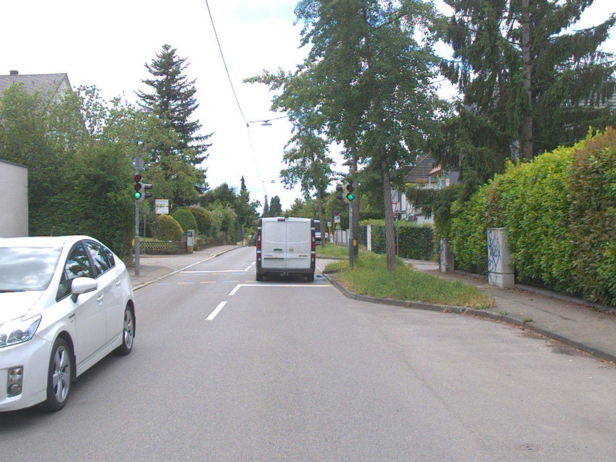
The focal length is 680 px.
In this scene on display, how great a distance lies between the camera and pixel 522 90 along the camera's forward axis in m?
21.0

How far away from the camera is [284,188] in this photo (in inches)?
1704

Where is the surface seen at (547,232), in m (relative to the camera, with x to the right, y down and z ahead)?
(5.14, 0.03, 14.66)

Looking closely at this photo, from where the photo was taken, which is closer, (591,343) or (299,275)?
(591,343)

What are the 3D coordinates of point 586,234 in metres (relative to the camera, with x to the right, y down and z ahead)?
(5.17, 0.06, 12.69)

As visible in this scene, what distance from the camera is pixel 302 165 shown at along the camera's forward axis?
139 ft

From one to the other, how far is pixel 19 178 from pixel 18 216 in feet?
4.37

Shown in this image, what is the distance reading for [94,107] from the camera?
91.9 ft

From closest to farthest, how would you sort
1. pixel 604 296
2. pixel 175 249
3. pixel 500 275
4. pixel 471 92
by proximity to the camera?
pixel 604 296, pixel 500 275, pixel 471 92, pixel 175 249

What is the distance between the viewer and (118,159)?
26.2 meters

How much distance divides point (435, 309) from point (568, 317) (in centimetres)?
268

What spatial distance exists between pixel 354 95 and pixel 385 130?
1.14m

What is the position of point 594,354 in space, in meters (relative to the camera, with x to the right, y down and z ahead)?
(3.61, 1.48, 8.64)

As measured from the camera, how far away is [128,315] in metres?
8.25

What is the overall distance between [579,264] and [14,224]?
19.2 metres

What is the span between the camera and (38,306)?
6.17 m

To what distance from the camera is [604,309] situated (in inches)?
482

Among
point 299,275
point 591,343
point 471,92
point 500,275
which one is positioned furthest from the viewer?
point 471,92

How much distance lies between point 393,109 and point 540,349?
888 cm

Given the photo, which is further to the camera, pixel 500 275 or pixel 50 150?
pixel 50 150

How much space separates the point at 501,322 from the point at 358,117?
24.8 ft

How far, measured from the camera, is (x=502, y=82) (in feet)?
83.7

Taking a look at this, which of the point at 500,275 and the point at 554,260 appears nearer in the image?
the point at 554,260
